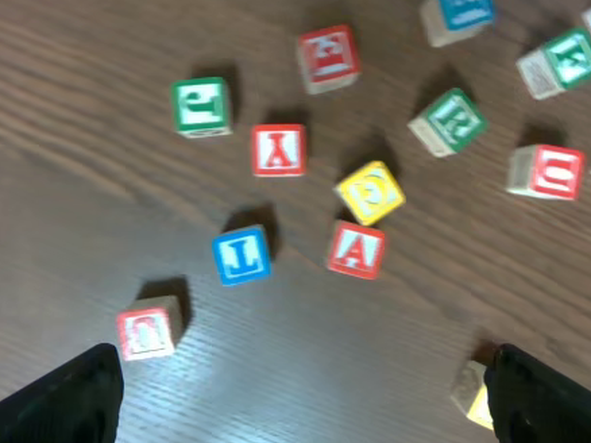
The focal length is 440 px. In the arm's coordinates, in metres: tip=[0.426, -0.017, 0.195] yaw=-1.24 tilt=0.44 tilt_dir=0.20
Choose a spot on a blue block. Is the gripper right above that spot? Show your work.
Blue block: pixel (242, 259)
Spot straight below the gripper: (280, 257)
Offset right in the image ~ -0.024 m
Offset up in the image ~ 0.002 m
Image right, in the arm's axes = (cos(yaw), sin(yaw)) = (cos(-1.24), sin(-1.24)) = (0.325, -0.946)
Image up, in the arm's axes = (-sin(yaw), cos(yaw)) = (0.946, 0.325)
Move = offset right * image right + offset up * image up = -0.024 * (0.325, -0.946) + 0.002 * (0.946, 0.325) = (-0.006, 0.023) m
Goal = tip + move = (0.426, -0.017) + (-0.006, 0.023) = (0.420, 0.006) m
Length of the move = sqrt((-0.006)**2 + 0.023**2) = 0.024 m
Lined up (within 0.02 m)? 0.024 >= 0.02, so no
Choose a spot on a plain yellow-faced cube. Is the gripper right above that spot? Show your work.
Plain yellow-faced cube: pixel (369, 189)
Spot straight below the gripper: (280, 257)
Offset right in the image ~ 0.053 m
Offset up in the image ~ 0.045 m
Image right, in the arm's axes = (cos(yaw), sin(yaw)) = (cos(-1.24), sin(-1.24)) = (0.325, -0.946)
Image up, in the arm's axes = (-sin(yaw), cos(yaw)) = (0.946, 0.325)
Move = offset right * image right + offset up * image up = 0.053 * (0.325, -0.946) + 0.045 * (0.946, 0.325) = (0.060, -0.036) m
Goal = tip + move = (0.426, -0.017) + (0.060, -0.036) = (0.486, -0.053) m
Length of the move = sqrt(0.060**2 + (-0.036)**2) = 0.070 m
Lined up (within 0.02 m)? 0.070 >= 0.02, so no
